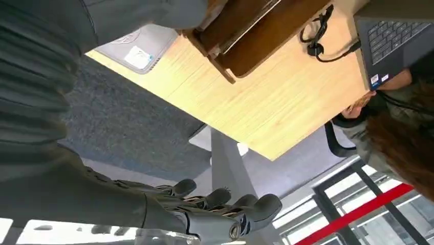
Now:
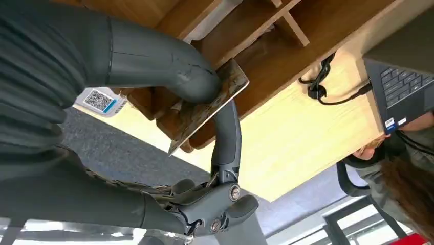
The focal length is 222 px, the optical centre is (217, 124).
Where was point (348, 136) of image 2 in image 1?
[339, 93]
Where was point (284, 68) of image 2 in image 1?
[306, 9]
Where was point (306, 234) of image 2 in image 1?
[297, 204]
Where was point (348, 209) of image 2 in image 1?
[334, 179]
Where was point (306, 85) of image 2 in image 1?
[306, 44]
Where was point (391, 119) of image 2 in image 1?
[376, 75]
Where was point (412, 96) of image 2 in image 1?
[394, 53]
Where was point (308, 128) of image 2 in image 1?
[306, 86]
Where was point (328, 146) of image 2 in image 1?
[322, 104]
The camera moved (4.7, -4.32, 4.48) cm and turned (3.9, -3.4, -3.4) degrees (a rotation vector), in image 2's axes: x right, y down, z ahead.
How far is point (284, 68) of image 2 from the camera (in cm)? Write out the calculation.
Same point in image 1: (306, 9)
Lens distortion: small
Corrected for the turn = (306, 9) rotated by (-3.9, 3.4, 3.4) degrees = (325, 31)
Shift in x = 325 − 284 = 41 px
Pixels from centre = 325 − 217 = 108 px
Depth = (focal length × move right − pixels from centre × move ahead) ÷ shift = (222 × 4.7 − 108 × 4.48) ÷ 41 = (1043.4 − 483.84) ÷ 41 = 559.56 ÷ 41 = 13.6 cm
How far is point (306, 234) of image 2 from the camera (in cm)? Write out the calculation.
Same point in image 1: (297, 204)
Lens distortion: small
Corrected for the turn = (297, 204) rotated by (-3.9, 3.4, 3.4) degrees = (309, 229)
Shift in y = 229 − 234 = -5 px, too small to triangulate
Estimated depth ≈ 280.1 cm
